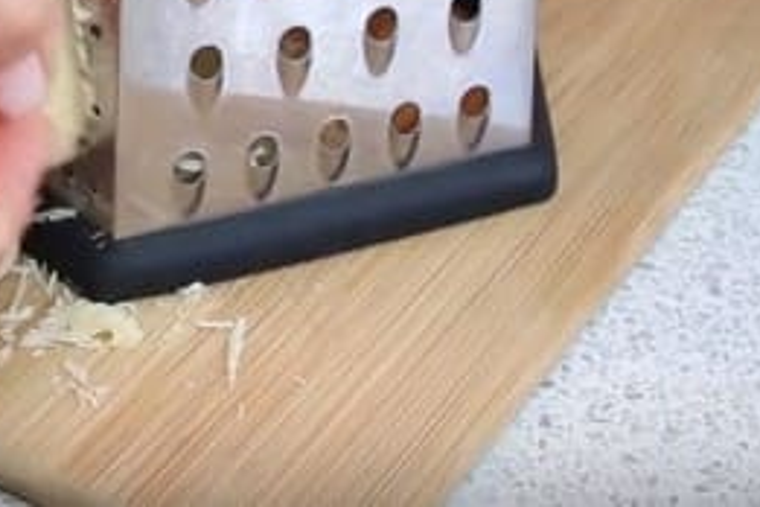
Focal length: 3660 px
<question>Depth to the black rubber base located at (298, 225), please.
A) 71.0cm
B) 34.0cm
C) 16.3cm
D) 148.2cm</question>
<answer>A</answer>
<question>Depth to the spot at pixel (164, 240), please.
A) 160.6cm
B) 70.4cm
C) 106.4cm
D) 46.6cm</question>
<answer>B</answer>
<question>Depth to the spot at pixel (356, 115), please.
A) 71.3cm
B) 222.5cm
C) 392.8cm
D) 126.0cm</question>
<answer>A</answer>
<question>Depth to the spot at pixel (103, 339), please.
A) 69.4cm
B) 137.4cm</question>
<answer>A</answer>
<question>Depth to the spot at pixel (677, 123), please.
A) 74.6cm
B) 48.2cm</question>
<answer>A</answer>
